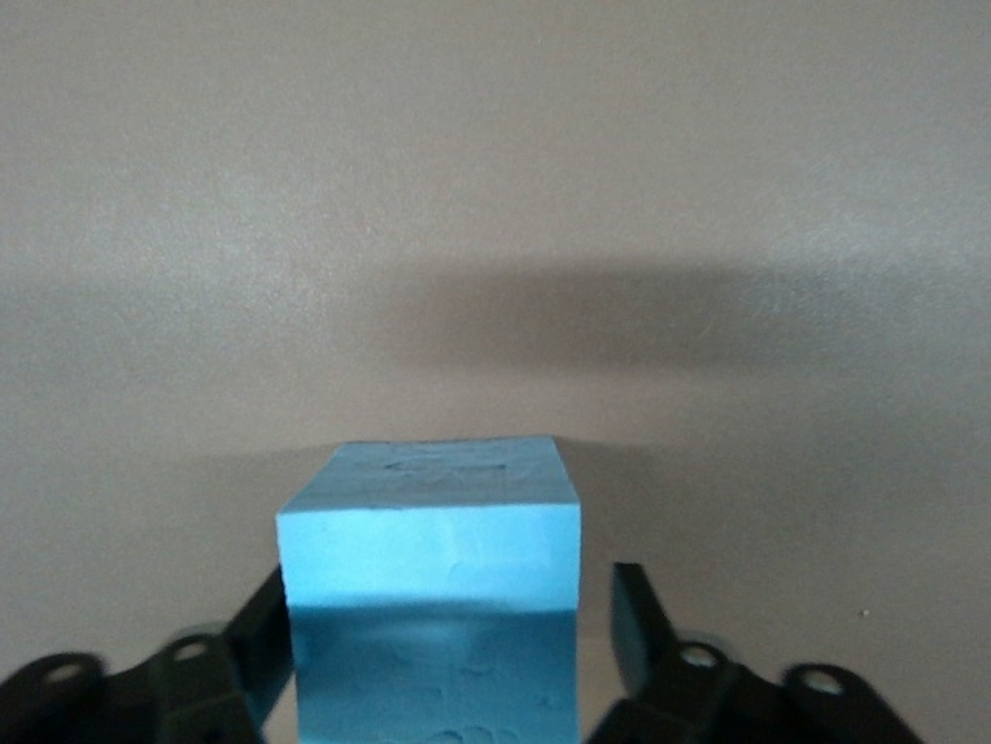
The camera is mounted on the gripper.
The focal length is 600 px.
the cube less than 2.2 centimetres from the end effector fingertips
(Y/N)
N.
